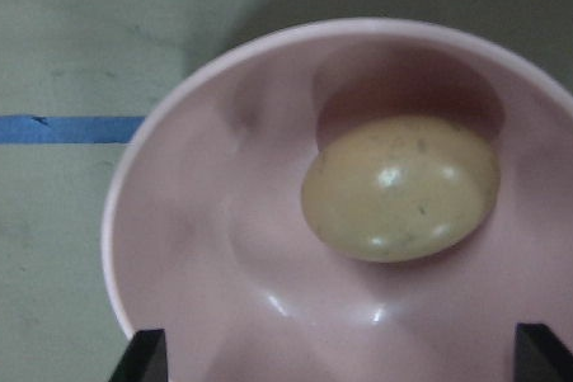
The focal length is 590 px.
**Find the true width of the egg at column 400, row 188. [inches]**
2.3 inches

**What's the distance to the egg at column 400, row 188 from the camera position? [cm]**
16.9 centimeters

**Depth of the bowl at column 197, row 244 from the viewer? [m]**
0.194 meters

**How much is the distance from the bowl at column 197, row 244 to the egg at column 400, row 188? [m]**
0.071 meters

